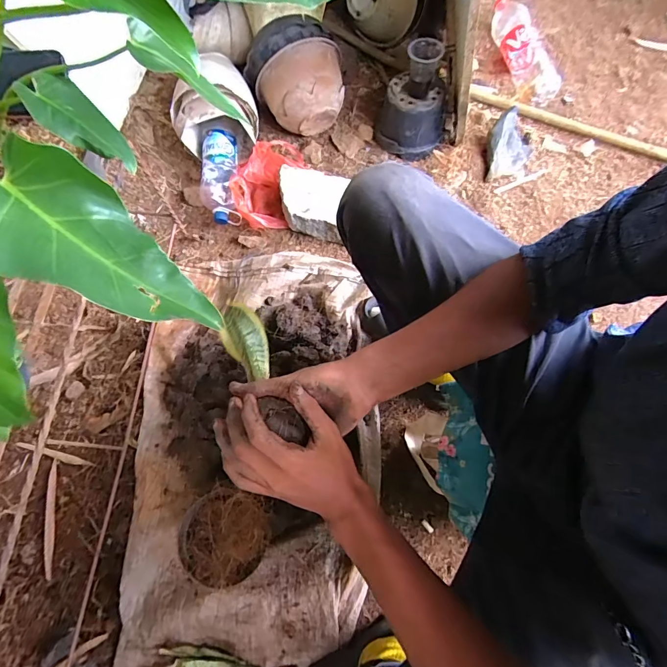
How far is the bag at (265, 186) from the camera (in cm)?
92.2
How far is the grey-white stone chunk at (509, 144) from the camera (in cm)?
92.2
